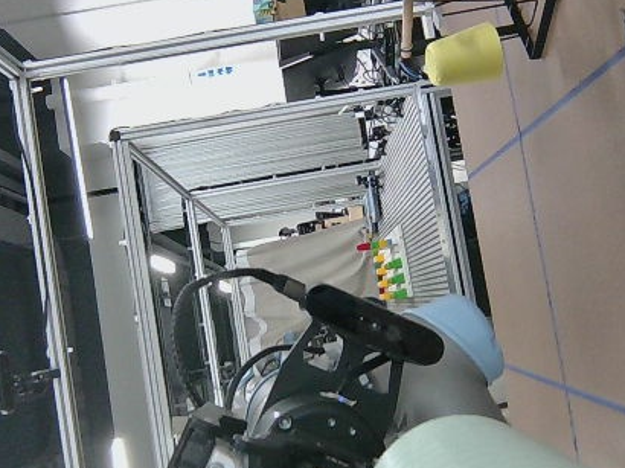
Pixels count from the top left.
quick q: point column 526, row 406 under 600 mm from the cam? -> No
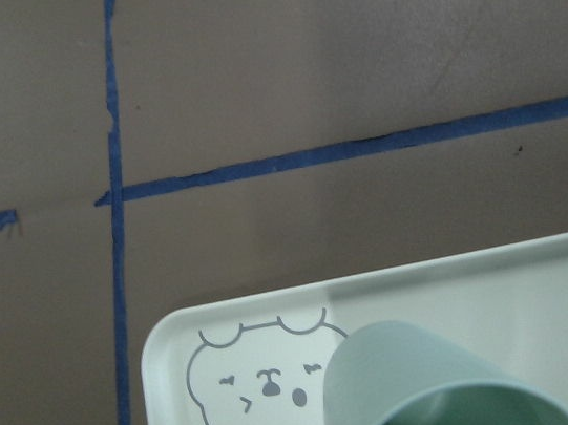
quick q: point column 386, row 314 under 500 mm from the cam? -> Yes
